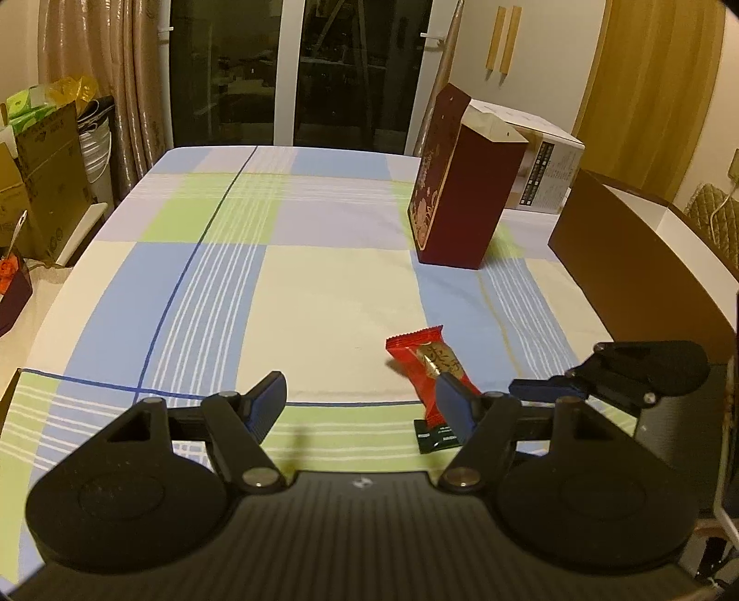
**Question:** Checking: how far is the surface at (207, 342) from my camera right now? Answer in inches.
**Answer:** 9.3 inches from the camera.

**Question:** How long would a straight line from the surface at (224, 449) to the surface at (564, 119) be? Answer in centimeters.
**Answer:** That's roughly 80.3 centimeters.

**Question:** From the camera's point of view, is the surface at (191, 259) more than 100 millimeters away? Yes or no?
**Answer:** yes

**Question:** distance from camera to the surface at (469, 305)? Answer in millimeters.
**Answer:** Estimated at 306 millimeters.

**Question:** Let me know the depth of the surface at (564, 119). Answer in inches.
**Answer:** That's 22.7 inches.

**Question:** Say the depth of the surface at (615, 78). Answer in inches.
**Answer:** It's roughly 18.0 inches from the lens.

